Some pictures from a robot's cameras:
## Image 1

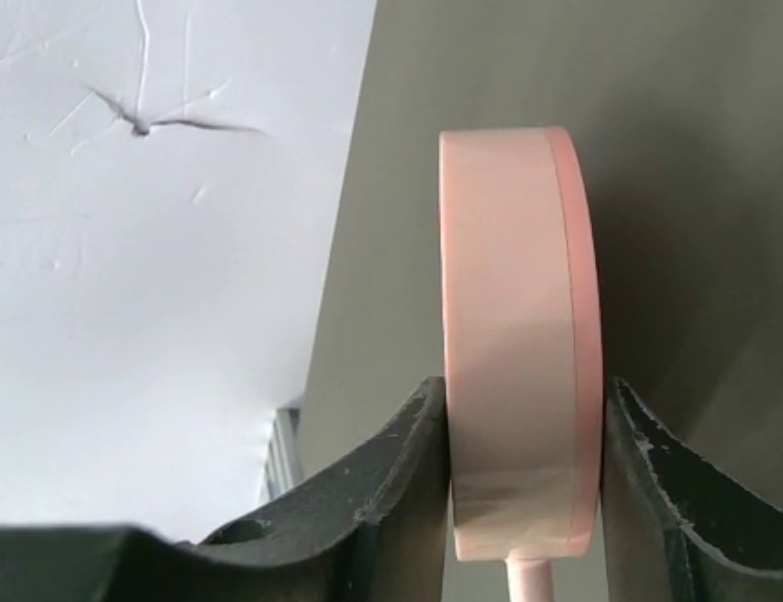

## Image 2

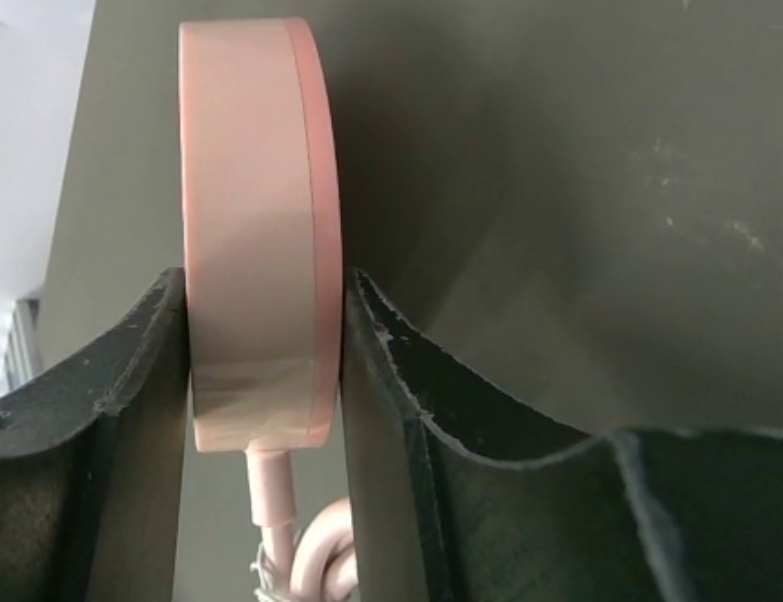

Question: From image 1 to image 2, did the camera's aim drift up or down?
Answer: Down.

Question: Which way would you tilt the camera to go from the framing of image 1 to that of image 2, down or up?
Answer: Down.

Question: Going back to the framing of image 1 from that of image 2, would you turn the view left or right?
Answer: Left.

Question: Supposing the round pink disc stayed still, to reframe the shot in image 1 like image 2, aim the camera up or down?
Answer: Down.

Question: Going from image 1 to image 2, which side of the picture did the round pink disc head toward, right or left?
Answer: Left.

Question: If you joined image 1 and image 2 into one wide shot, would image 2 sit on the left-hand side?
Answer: No.

